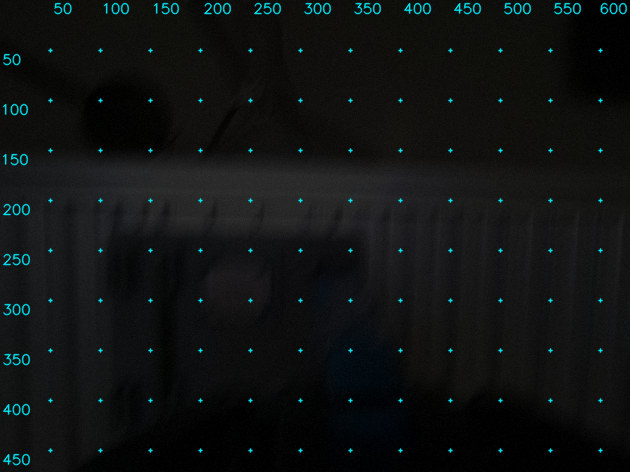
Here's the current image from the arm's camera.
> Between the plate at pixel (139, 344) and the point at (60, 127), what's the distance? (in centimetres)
about 106.9 cm
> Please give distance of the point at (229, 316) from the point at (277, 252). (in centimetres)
about 6.2 cm
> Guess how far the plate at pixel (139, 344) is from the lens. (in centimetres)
about 30.5 cm
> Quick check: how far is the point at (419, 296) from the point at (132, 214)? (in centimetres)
about 24.6 cm
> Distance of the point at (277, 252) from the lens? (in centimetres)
about 31.4 cm
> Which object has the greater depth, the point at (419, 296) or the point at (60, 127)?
the point at (60, 127)
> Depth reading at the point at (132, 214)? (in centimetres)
about 31.6 cm
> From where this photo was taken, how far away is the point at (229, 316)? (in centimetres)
about 30.4 cm
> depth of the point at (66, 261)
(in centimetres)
about 31.2 cm
